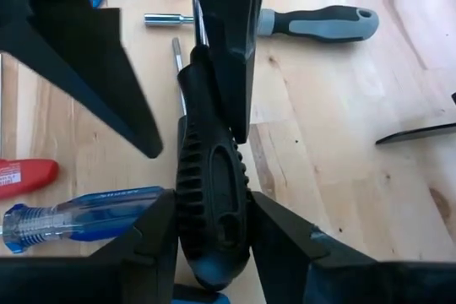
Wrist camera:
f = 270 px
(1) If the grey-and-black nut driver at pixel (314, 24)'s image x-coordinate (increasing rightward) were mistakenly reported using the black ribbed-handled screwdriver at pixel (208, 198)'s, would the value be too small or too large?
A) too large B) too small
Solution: B
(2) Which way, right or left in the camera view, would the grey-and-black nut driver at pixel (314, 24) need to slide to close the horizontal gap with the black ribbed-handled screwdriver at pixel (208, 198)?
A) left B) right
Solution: A
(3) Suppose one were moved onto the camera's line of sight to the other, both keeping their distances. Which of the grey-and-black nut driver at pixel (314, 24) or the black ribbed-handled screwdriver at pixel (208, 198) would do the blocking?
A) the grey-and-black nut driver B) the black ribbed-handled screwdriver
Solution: B
